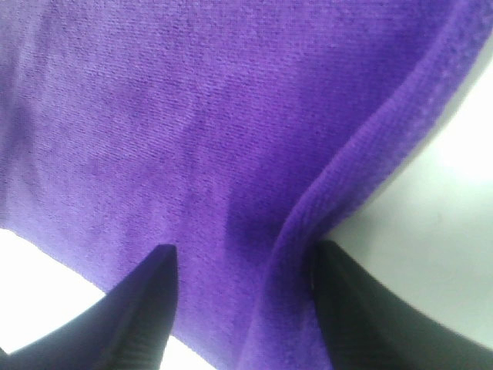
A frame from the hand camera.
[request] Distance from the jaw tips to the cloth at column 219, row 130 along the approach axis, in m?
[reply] 0.029 meters
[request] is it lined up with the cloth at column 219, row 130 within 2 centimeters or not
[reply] no
